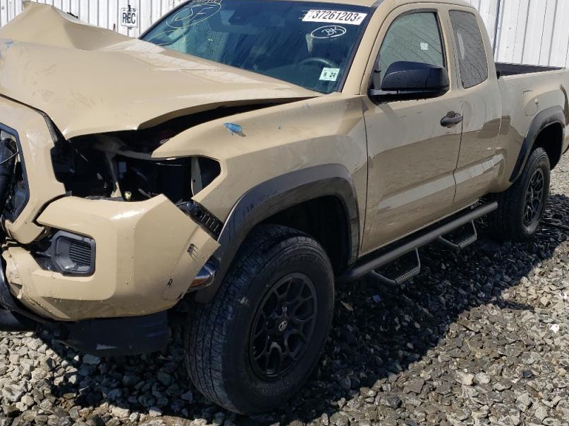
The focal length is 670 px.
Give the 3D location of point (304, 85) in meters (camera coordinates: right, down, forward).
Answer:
(0.10, -0.67, 3.52)

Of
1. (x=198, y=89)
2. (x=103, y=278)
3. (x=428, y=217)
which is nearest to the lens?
(x=103, y=278)

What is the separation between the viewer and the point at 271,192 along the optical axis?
9.31ft

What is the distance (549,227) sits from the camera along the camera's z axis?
648 cm

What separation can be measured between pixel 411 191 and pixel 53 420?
228 centimetres

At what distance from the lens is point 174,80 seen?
9.84 ft

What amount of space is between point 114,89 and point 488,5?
9.64m

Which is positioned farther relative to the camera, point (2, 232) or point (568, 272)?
point (568, 272)

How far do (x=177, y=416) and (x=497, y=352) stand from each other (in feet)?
6.44

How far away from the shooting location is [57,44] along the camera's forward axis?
3.60 meters

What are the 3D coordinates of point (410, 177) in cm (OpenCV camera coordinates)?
(71, -21, 390)

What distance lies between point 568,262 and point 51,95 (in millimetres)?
4418

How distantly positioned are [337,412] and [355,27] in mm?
2016

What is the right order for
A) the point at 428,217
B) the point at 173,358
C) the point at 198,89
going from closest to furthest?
the point at 198,89 < the point at 173,358 < the point at 428,217

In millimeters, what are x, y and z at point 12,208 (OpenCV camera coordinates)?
(-1131, -19, 2706)

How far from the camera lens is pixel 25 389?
3180mm

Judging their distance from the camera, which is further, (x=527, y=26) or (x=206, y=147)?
(x=527, y=26)

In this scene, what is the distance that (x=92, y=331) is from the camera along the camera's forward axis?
2.60m

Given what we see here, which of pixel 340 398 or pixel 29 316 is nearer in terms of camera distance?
pixel 29 316

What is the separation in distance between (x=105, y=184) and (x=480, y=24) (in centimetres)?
340

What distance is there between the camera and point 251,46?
12.6 feet

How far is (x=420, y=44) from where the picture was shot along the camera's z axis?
4161 mm

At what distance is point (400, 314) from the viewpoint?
4.33 metres
